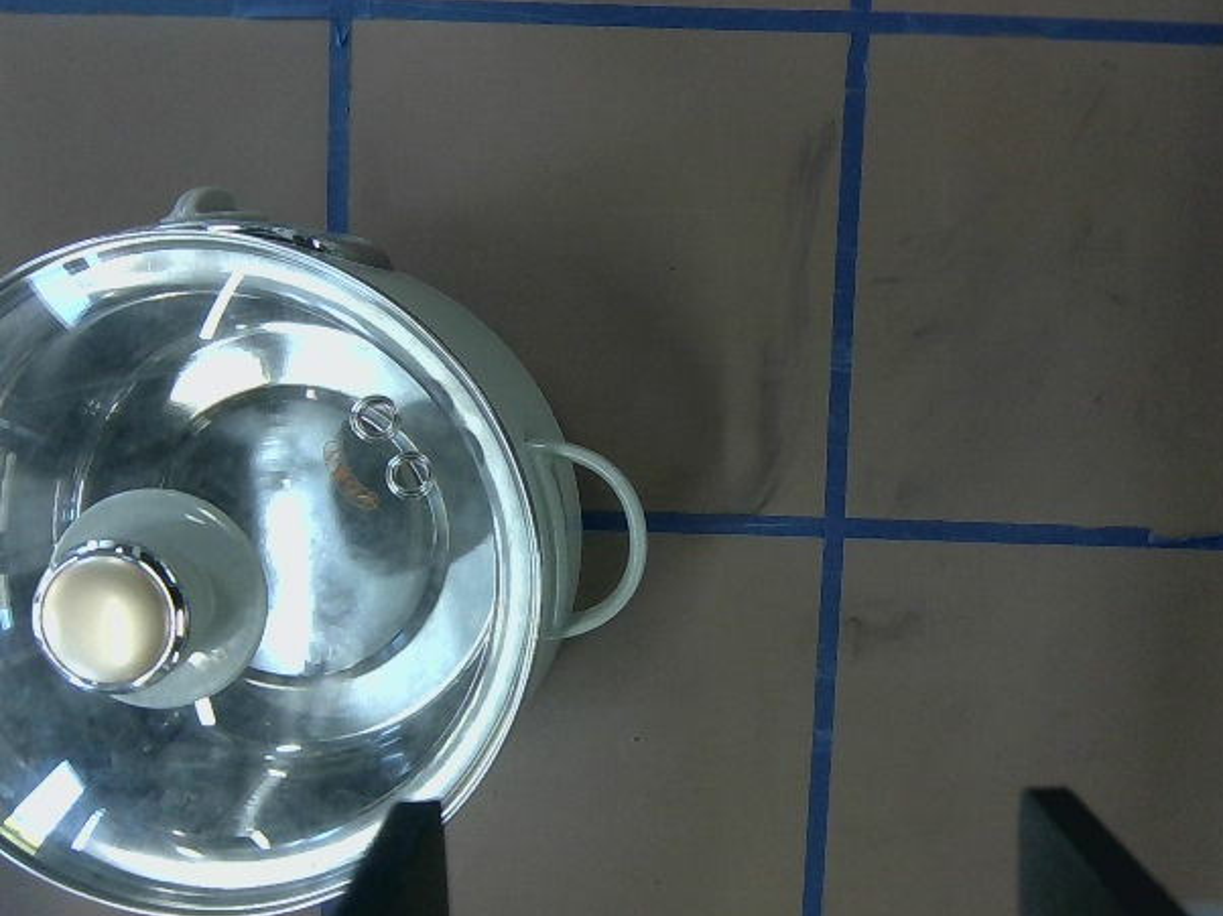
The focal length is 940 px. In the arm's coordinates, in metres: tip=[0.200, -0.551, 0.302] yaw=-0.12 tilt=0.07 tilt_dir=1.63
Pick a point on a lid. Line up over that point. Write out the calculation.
Lid: at (389, 669)
Where the gripper would land: (689, 567)
Error right in the picture ≈ -0.124 m
Error up in the picture ≈ -0.027 m
Picture right, in the arm's axes = (cos(yaw), sin(yaw)) = (cos(-0.12), sin(-0.12)) = (0.993, -0.120)
Picture up, in the arm's axes = (-sin(yaw), cos(yaw)) = (0.120, 0.993)
Move = error right · picture right + error up · picture up = -0.124 · (0.993, -0.120) + (-0.027) · (0.120, 0.993) = (-0.126, -0.012) m
Goal = tip + move = (0.200, -0.551) + (-0.126, -0.012) = (0.074, -0.563) m
Distance to move = √((-0.126)² + (-0.012)²) = 0.127 m
Lined up before moving (within 0.02 m)? 0.127 ≥ 0.02, so no
